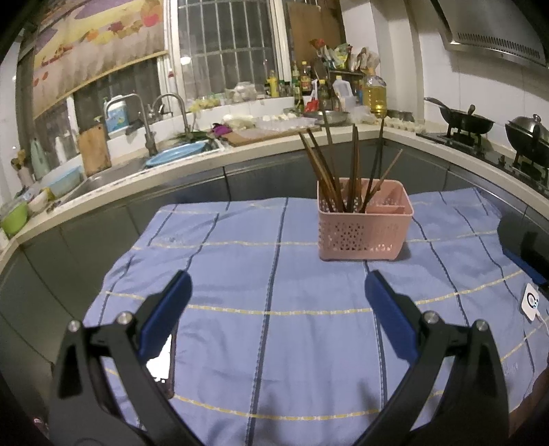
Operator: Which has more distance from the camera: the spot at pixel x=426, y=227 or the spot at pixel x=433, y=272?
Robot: the spot at pixel x=426, y=227
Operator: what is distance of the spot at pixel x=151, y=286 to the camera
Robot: 32.7 cm
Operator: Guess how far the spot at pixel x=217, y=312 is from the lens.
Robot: 28.9 cm
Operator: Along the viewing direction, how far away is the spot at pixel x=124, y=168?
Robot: 76.5 cm
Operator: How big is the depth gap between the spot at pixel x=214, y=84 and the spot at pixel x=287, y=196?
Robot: 31.6 cm
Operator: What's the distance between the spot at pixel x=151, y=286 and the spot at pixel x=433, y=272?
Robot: 51.7 cm
